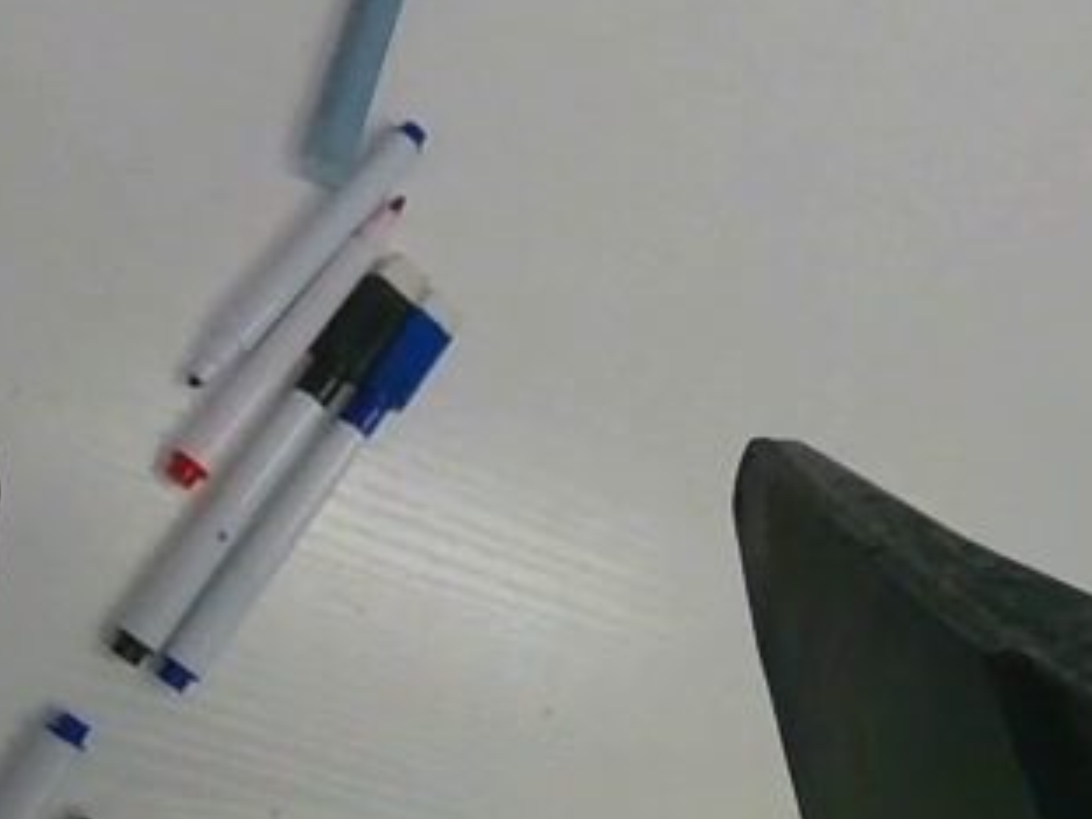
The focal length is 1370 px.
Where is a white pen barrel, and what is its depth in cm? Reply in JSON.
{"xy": [239, 582], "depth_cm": 30.4}
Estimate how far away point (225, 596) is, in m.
0.302
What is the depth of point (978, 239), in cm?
43.7
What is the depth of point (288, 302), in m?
0.318
